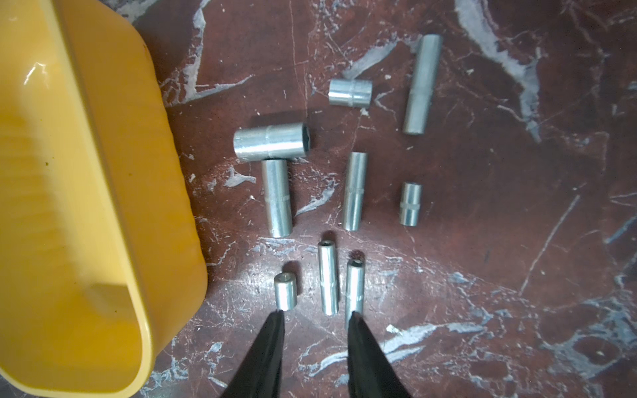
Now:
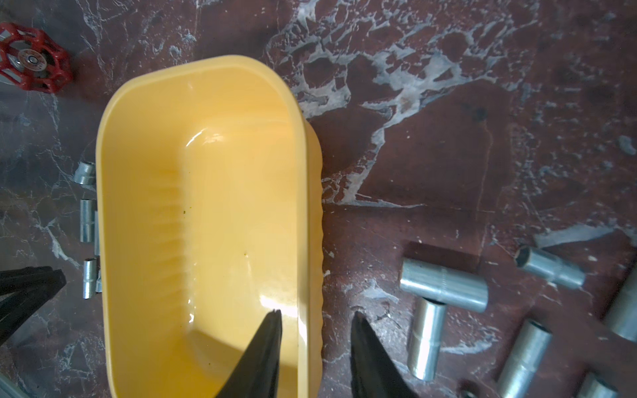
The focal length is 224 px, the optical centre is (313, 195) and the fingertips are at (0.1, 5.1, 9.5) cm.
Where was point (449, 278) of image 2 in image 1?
[272, 130]
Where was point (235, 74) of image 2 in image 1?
out of view
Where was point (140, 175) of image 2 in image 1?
out of view
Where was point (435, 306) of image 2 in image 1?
[270, 163]
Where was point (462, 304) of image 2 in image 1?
[290, 153]
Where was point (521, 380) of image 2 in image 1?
[351, 204]
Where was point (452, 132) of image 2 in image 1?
out of view
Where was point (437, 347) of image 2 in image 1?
[284, 202]
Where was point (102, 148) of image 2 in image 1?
out of view
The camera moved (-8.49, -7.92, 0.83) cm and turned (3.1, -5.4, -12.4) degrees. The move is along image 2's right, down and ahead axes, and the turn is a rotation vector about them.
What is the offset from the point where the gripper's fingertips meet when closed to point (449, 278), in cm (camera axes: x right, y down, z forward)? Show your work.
Same point in image 1: (272, 130)
Lens distortion: small
Corrected for the turn = (272, 130) rotated by (-3.1, 5.4, 12.4) degrees = (307, 139)
Disparity in x = 307 - 449 = -142 px
Pixels from centre = 307 - 313 = -6 px
Depth = (focal length × move right - pixels from centre × move ahead) / disparity = (224 × (-8.49) - (-6) × 0.83) / (-142) = (-1901.76 - (-4.98)) / (-142) = -1896.78 / (-142) = 13.4 cm
Right of the camera ≈ 8.2 cm
Down from the camera ≈ 4.6 cm
Offset = (right, down, depth) - fingertips = (8.2, 4.6, 13.4) - (0.1, 5.1, 9.5) = (8.1, -0.5, 3.9) cm
Between the fingers? no
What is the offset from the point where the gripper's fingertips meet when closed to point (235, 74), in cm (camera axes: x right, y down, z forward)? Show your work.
Same point in image 1: out of view, so can't triangulate
Depth ≈ 12.5 cm
Right of the camera ≈ -4.3 cm
Down from the camera ≈ -6.3 cm
Offset = (right, down, depth) - fingertips = (-4.3, -6.3, 12.5) - (0.1, 5.1, 9.5) = (-4.4, -11.4, 3.0) cm
Between the fingers? no
